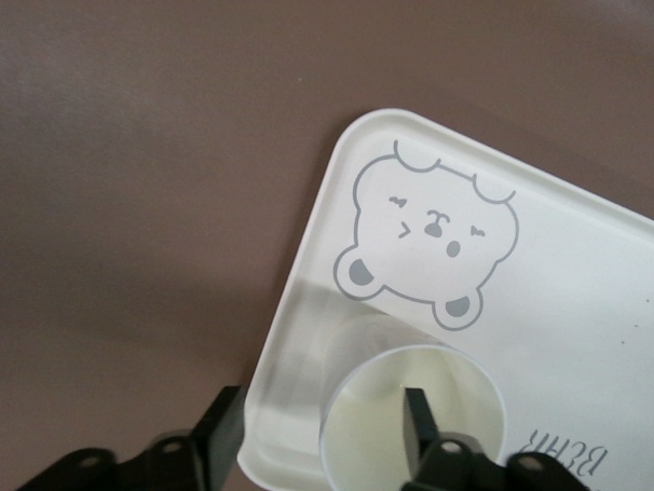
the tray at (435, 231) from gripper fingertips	124 millimetres
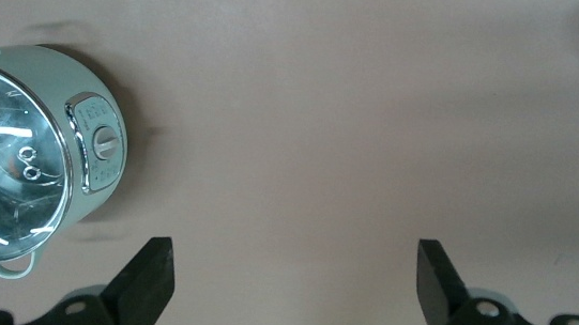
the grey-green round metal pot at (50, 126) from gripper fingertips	395 millimetres
